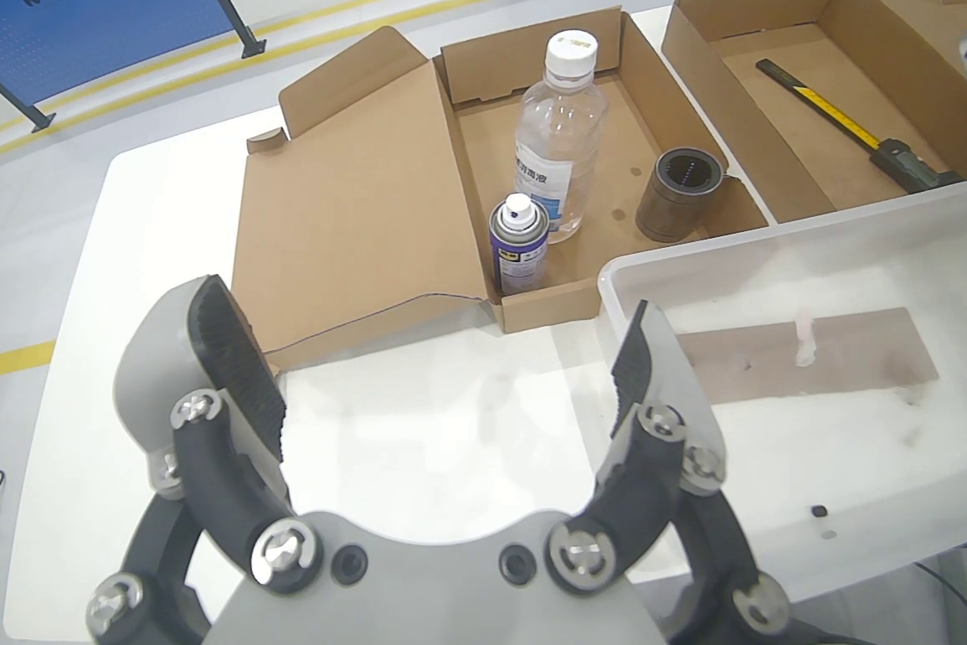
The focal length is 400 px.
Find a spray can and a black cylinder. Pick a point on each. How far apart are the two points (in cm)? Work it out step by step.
Spray can: at (522, 244), depth: about 28.9 cm
Black cylinder: at (680, 195), depth: about 31.1 cm
Gap in the image plane: about 13.7 cm
Depth gap = 31.1 - 28.9 = 2.2 cm
Total distance = sqrt(gap in the image plane^2 + depth gap^2) = sqrt(13.7^2 + 2.2^2) = 13.9 cm
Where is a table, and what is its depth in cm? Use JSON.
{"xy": [156, 198], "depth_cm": 53.0}
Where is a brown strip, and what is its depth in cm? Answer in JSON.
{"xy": [785, 356], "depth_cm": 30.5}
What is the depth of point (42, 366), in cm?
145.8
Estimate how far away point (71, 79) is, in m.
2.311
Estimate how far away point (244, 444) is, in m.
0.087
